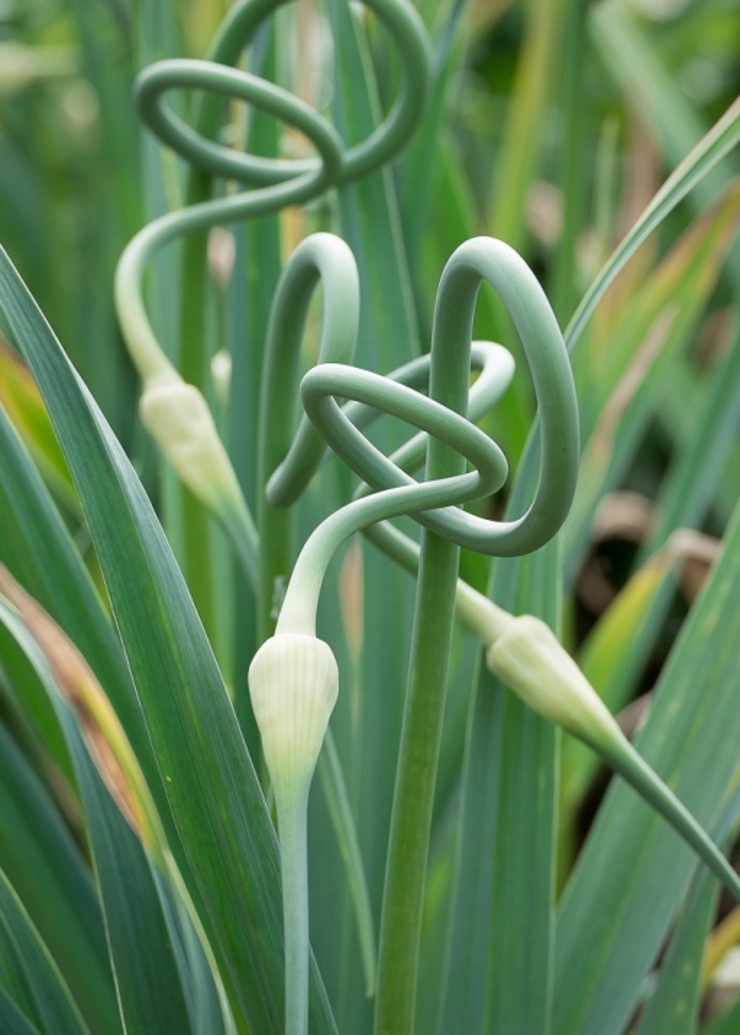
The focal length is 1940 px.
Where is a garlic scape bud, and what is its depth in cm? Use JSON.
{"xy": [293, 704], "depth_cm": 39.8}
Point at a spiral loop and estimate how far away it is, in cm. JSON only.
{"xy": [439, 417], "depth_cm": 41.0}
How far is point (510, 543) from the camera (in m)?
0.41
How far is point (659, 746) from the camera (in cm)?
59.0
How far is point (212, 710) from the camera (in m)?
0.45
